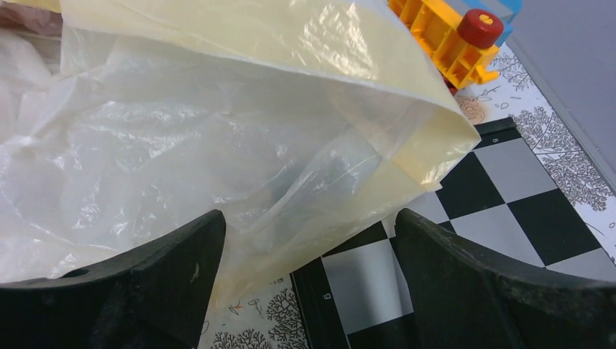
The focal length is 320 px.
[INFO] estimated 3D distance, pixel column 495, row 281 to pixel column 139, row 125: 16.1 centimeters
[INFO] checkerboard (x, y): column 501, row 196
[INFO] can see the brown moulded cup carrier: false
